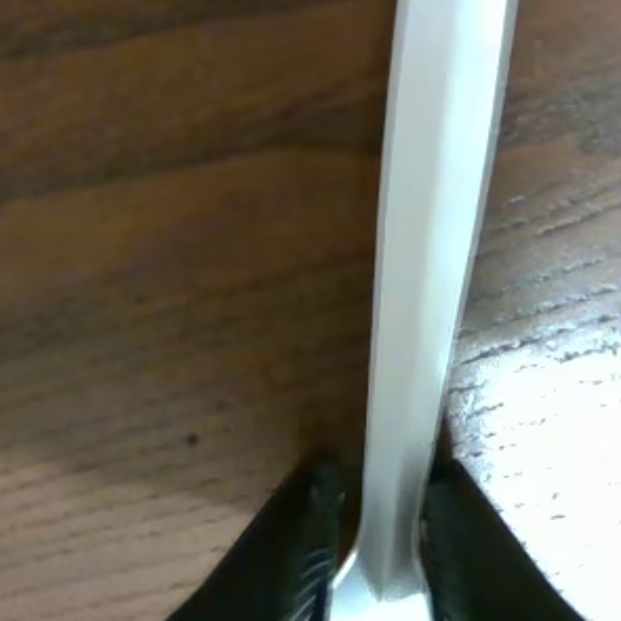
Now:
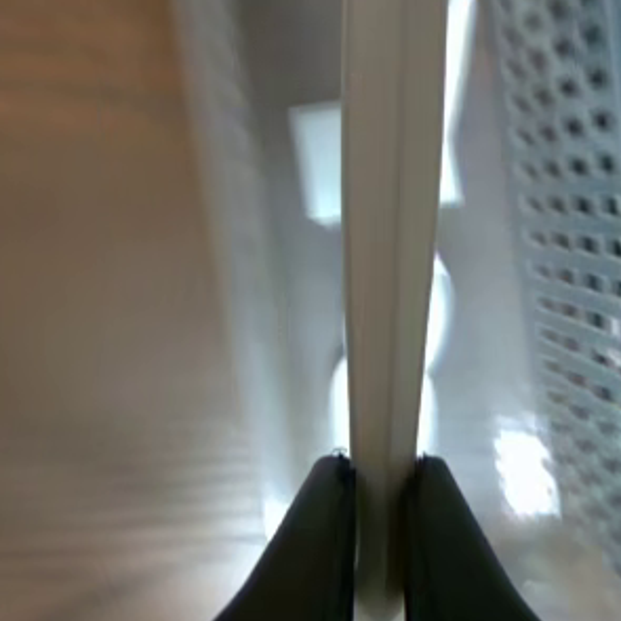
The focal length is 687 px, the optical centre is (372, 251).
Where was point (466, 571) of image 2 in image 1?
on the gripper
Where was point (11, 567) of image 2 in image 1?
out of view
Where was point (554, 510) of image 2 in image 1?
out of view
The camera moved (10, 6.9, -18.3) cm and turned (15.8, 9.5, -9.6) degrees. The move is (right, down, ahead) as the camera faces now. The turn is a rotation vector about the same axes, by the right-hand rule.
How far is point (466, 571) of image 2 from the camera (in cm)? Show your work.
Match in image 1: it moves with the camera, so can't triangulate
Depth by eye ≈ 6.2 cm
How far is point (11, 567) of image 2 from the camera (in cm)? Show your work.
Match in image 1: out of view, so can't triangulate
Depth by eye ≈ 27.4 cm
